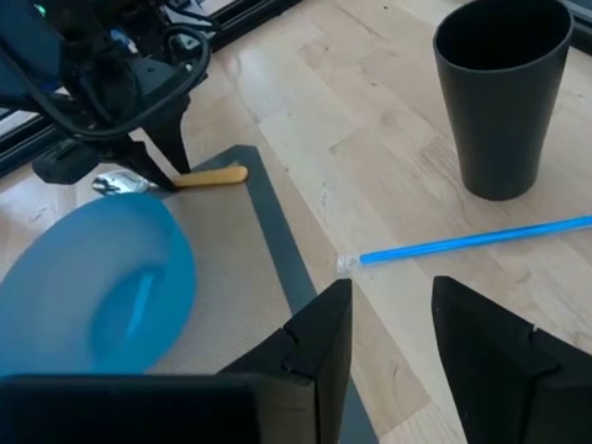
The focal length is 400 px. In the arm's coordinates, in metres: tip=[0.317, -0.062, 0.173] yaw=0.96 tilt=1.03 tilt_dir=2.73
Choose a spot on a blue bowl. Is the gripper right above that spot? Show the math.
Blue bowl: at (91, 304)
Where the gripper would land: (460, 416)
Offset right in the image ≈ -0.316 m
Offset up in the image ≈ 0.110 m
Image right, in the arm's axes = (cos(yaw), sin(yaw)) = (cos(0.96), sin(0.96)) = (0.574, 0.819)
Image up, in the arm's axes = (-sin(yaw), cos(yaw)) = (-0.819, 0.574)
Move = offset right × image right + offset up × image up = -0.316 × (0.574, 0.819) + 0.110 × (-0.819, 0.574) = (-0.271, -0.196) m
Target = tip + move = (0.317, -0.062) + (-0.271, -0.196) = (0.046, -0.258) m
Distance to move = √((-0.271)² + (-0.196)²) = 0.334 m
Lined up (within 0.02 m)? 0.334 ≥ 0.02, so no
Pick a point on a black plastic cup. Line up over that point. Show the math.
Black plastic cup: at (502, 37)
Where the gripper would land: (460, 416)
Offset right in the image ≈ 0.072 m
Offset up in the image ≈ 0.207 m
Image right, in the arm's axes = (cos(yaw), sin(yaw)) = (cos(0.96), sin(0.96)) = (0.574, 0.819)
Image up, in the arm's axes = (-sin(yaw), cos(yaw)) = (-0.819, 0.574)
Move = offset right × image right + offset up × image up = 0.072 × (0.574, 0.819) + 0.207 × (-0.819, 0.574) = (-0.128, 0.178) m
Target = tip + move = (0.317, -0.062) + (-0.128, 0.178) = (0.189, 0.116) m
Distance to move = √((-0.128)² + 0.178²) = 0.219 m
Lined up already (within 0.02 m)? 0.219 ≥ 0.02, so no
